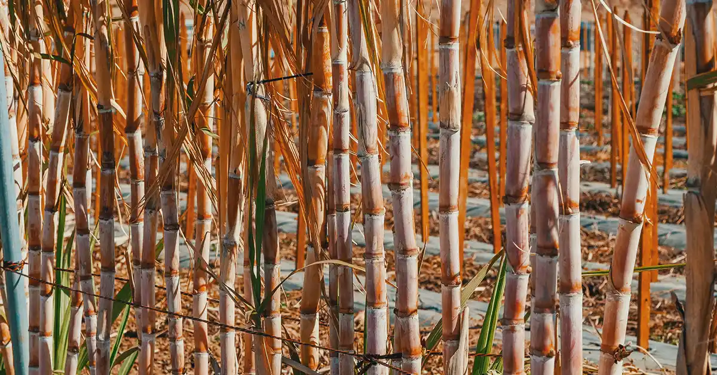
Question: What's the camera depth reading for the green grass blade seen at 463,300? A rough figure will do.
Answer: 1.9 meters

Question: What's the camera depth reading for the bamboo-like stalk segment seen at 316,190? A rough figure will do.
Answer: 1.9 meters

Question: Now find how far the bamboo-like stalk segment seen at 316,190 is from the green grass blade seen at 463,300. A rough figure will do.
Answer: 0.3 meters

